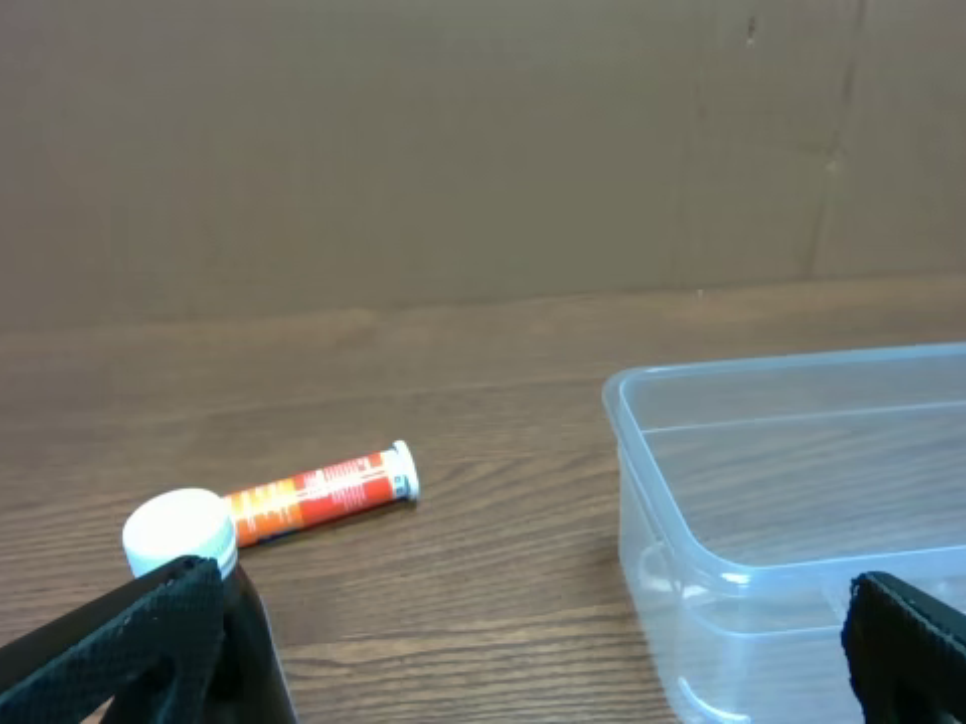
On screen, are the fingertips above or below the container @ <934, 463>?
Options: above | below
below
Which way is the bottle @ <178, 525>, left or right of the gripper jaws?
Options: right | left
left
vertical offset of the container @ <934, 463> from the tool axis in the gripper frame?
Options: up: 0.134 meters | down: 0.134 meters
down: 0.134 meters
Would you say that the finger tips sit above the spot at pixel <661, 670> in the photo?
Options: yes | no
yes
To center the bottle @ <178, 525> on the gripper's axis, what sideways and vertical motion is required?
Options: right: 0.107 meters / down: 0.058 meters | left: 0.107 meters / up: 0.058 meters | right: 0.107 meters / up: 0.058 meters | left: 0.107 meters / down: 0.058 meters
left: 0.107 meters / down: 0.058 meters
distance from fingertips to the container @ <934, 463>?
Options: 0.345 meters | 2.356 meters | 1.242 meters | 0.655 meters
0.345 meters
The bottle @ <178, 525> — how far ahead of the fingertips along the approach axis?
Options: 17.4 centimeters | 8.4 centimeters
8.4 centimeters
